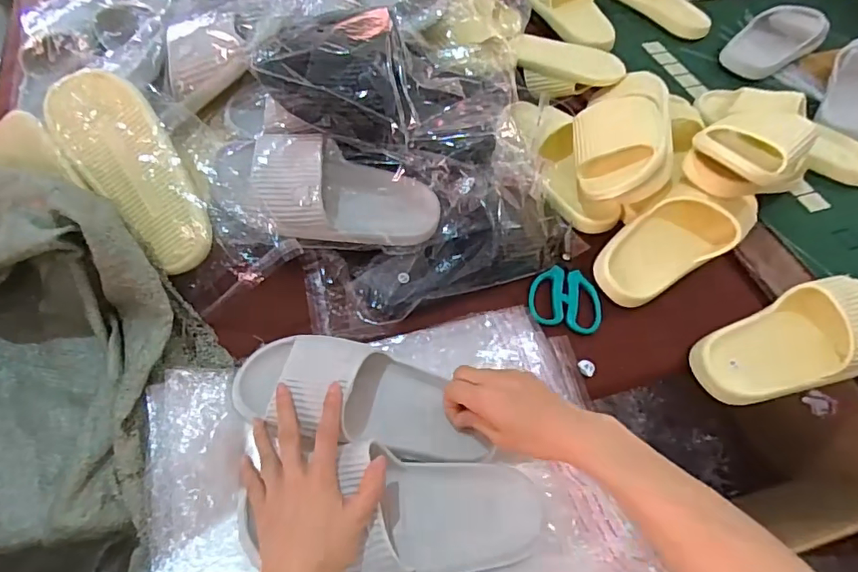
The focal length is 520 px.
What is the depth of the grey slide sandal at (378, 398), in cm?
51.3
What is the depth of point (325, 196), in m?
0.556
